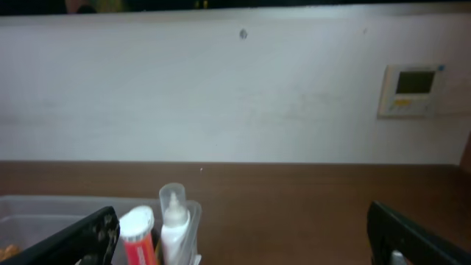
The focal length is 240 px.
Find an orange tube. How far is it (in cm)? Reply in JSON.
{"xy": [136, 237], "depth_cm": 23.2}
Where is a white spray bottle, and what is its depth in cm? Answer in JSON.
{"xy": [174, 221], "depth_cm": 29.1}
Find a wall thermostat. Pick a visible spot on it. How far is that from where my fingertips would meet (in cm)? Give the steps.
Where the fingertips would meet: at (232, 219), depth ≈ 9.5 cm
Wall thermostat: at (412, 88), depth ≈ 56.6 cm
Ahead = object depth − fingertip depth = 56.6 − 9.5 = 47.1 cm
Right of the fingertips ≈ 42.9 cm
Down from the fingertips ≈ -13.8 cm
Straight-line distance = √(ahead² + right² + down²) = √(47.1² + 42.9² + (-13.8)²) = 65.2 cm
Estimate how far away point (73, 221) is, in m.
0.37
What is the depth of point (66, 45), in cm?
59.7
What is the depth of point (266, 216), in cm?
45.8
